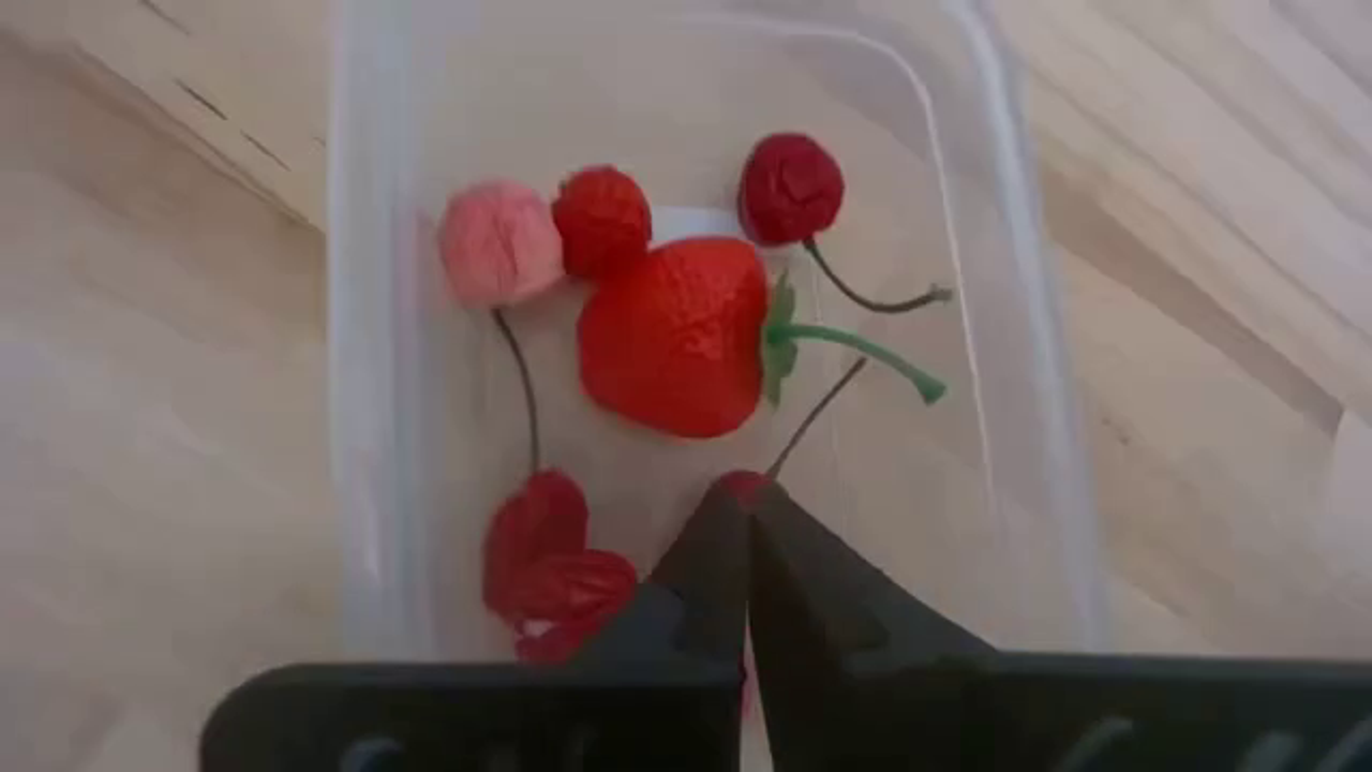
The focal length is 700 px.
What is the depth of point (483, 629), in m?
0.147
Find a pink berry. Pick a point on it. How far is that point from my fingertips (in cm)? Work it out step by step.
Where the fingertips would meet: pixel (749, 510), depth ≈ 10.9 cm
Pink berry: pixel (500, 243), depth ≈ 13.7 cm
Ahead = object depth - fingertip depth = 13.7 - 10.9 = 2.8 cm
Right of the fingertips ≈ -4.6 cm
Down from the fingertips ≈ -4.8 cm
Straight-line distance = sqrt(ahead^2 + right^2 + down^2) = sqrt(2.8^2 + (-4.6)^2 + (-4.8)^2) = 7.2 cm
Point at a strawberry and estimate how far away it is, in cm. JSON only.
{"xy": [676, 339], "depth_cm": 13.3}
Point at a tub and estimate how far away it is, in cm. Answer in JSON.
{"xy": [378, 322], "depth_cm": 15.2}
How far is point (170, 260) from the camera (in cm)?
14.3
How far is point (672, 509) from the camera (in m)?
0.162
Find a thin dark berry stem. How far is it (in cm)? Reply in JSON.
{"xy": [809, 421], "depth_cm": 17.4}
